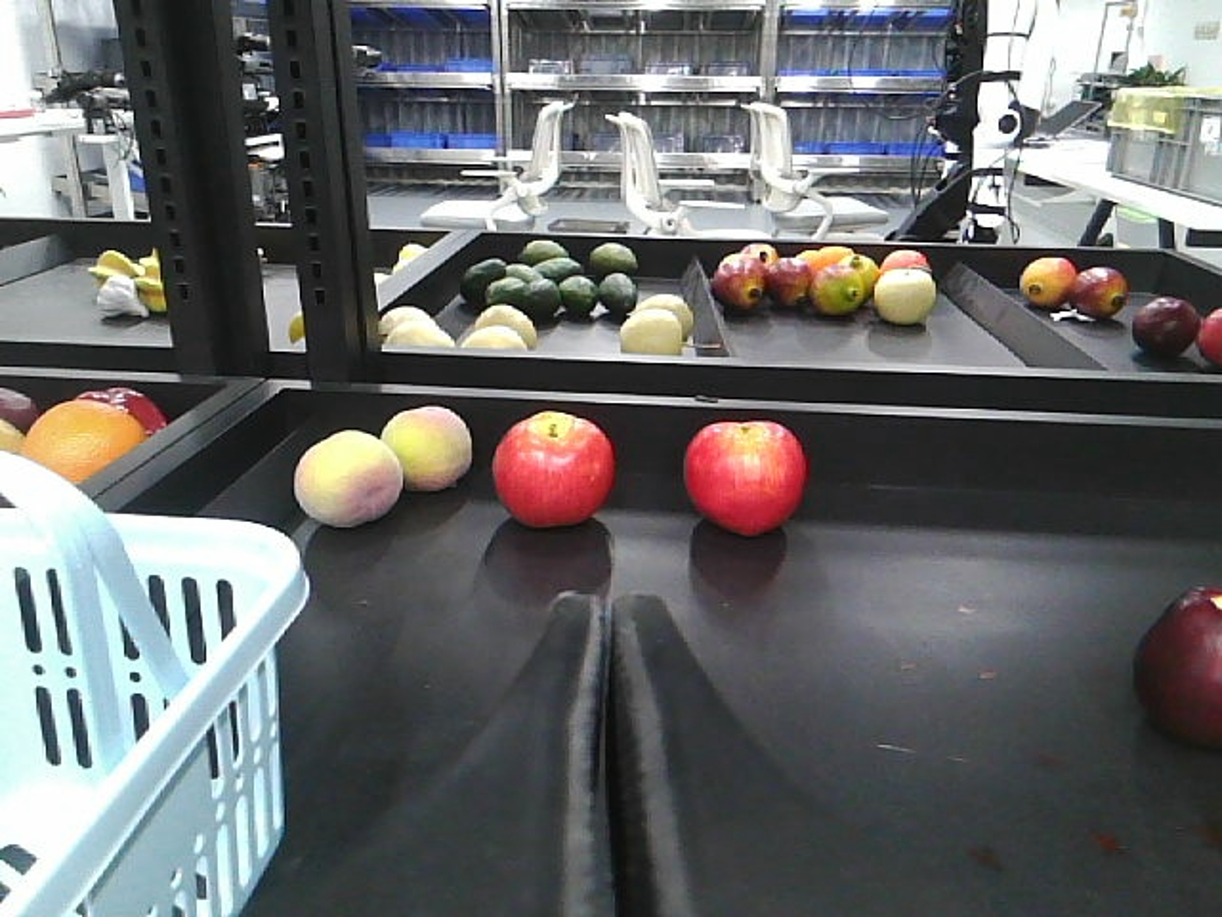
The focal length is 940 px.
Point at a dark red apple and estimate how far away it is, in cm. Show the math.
Location: (1177, 667)
Edge pixels: (1178, 598), (1178, 736)
Size in pixels = 736 - 598 = 138 px
Actual size ~ 7.4 cm
Depth = focal length * actual size / size in pixels = 940 * 7.4 / 138 = 50.4 cm
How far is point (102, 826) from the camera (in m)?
0.272
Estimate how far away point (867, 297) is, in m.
1.439
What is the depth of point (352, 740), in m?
0.528
